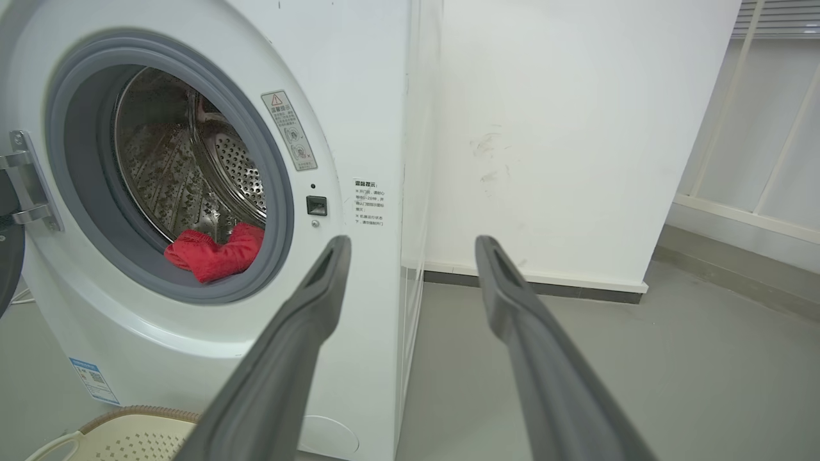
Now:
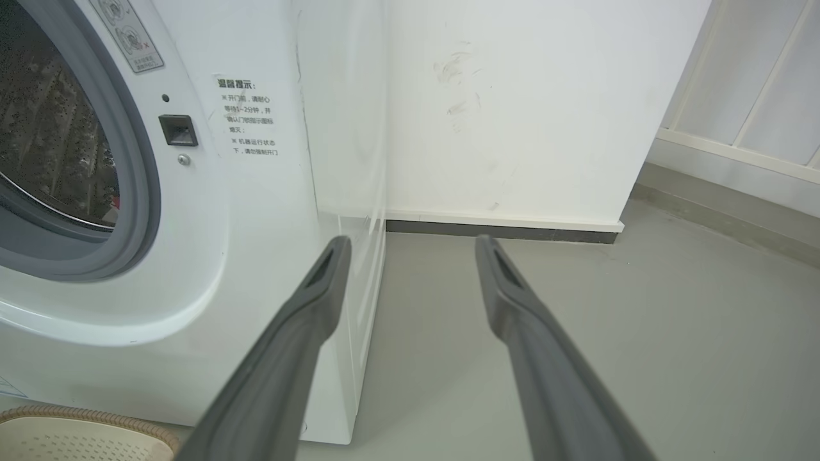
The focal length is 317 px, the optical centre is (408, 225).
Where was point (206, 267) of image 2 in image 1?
hidden
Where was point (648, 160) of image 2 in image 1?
[671, 224]
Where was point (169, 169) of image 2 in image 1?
[303, 228]
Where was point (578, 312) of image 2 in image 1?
[603, 366]
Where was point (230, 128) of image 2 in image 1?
[356, 208]
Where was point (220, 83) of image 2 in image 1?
[356, 183]
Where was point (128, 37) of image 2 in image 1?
[298, 150]
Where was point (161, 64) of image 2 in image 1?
[315, 166]
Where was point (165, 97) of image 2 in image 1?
[312, 185]
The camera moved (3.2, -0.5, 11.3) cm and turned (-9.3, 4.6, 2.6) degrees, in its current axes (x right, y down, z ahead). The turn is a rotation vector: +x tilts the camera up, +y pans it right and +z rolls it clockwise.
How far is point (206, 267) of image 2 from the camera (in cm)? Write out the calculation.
In image 1: hidden, so can't triangulate
Estimated depth ~ 29.1 cm
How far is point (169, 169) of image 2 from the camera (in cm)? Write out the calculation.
In image 1: (303, 228)
Lens distortion: small
Corrected for the turn = (303, 228) rotated by (9.3, -4.6, -2.6) degrees = (272, 181)
Parallax in x = 272 - 169 = 103 px
Pixels from centre = 272 - 408 = -136 px
Depth = (focal length * move right - pixels from centre * move ahead) / parallax = (317 * 3.2 - (-136) * 11.3) / 103 = (1014.4 - (-1536.8)) / 103 = 2551.2 / 103 = 24.8 cm
